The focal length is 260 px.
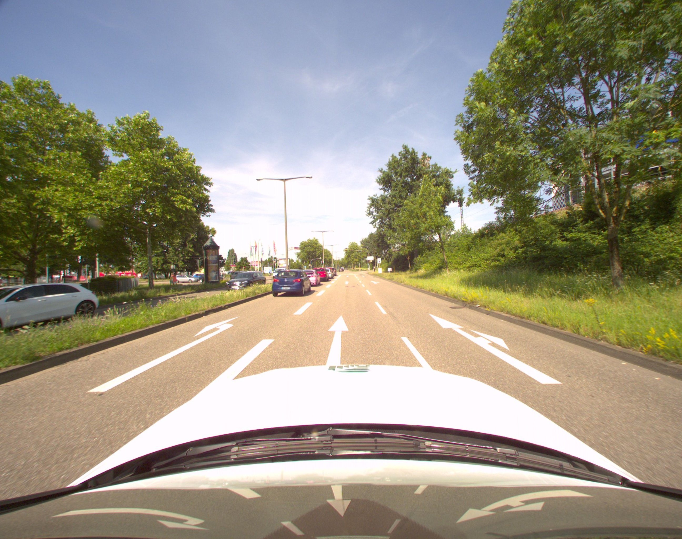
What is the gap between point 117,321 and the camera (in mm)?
5936

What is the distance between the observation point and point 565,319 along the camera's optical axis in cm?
549

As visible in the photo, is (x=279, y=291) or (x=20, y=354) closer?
(x=20, y=354)

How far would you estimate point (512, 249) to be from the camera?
18.5 metres

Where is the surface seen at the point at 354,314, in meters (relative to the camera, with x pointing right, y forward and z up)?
(0.28, 8.43, -1.50)

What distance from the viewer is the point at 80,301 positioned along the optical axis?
967cm

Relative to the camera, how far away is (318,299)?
1231 centimetres

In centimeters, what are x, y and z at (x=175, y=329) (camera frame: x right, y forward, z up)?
(-435, 650, -154)

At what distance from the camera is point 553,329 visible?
540cm

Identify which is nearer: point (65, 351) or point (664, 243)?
point (65, 351)

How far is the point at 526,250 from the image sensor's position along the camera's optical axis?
54.0 feet

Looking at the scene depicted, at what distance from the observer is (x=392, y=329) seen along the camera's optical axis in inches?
242

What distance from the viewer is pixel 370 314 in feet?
26.7

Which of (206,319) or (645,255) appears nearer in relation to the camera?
(206,319)

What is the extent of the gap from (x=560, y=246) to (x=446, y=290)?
7.74 meters

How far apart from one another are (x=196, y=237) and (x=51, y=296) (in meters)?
74.1

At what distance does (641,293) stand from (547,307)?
9.44ft

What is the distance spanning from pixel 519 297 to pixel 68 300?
15.9 meters

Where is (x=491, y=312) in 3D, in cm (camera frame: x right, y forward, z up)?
(441, 772, -134)

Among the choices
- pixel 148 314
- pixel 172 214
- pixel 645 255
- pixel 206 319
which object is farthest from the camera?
pixel 172 214

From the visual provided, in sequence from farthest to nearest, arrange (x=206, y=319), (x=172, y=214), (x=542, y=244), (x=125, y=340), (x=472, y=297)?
(x=172, y=214) > (x=542, y=244) > (x=472, y=297) > (x=206, y=319) > (x=125, y=340)

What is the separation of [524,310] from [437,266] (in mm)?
22622

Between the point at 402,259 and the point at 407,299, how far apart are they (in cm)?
4384
